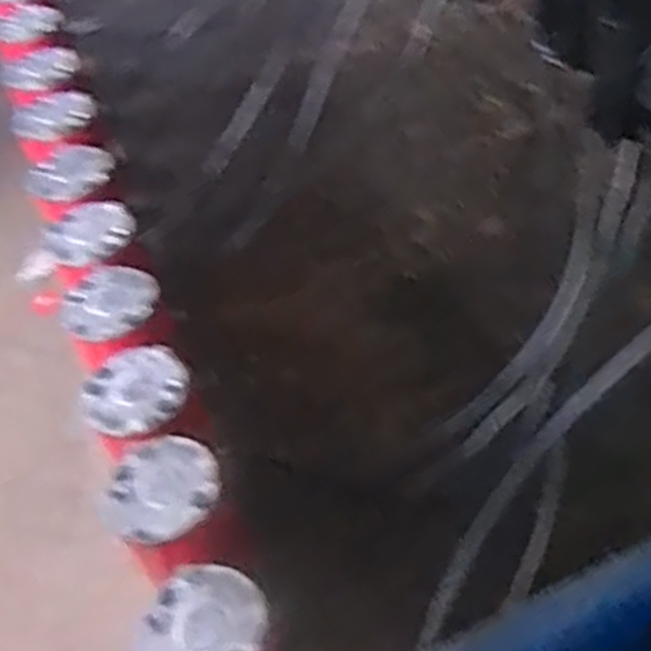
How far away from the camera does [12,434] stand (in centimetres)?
187.5

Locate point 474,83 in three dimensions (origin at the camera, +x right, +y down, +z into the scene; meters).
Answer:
(0.200, -0.328, 1.161)

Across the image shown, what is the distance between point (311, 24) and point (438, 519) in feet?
1.685

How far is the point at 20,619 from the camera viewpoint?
1635 millimetres

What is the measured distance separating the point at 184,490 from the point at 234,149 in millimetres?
437

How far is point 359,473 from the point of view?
2.446 ft

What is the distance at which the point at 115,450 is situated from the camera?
640 millimetres

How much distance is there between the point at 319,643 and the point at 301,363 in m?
0.286

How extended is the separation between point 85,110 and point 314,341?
351 mm

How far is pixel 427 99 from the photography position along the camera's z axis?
46.20 inches

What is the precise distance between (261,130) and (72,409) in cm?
111.6

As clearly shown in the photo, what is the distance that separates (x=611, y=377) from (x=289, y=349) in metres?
0.465

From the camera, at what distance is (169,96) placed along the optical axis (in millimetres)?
1159

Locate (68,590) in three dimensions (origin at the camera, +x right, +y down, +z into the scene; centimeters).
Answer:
(-46.0, 46.5, 165.0)

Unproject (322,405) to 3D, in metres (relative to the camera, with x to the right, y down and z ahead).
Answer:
(-0.003, 0.074, 0.863)

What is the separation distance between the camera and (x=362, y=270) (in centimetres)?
99.4

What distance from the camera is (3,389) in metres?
1.963

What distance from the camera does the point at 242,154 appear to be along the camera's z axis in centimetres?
92.7
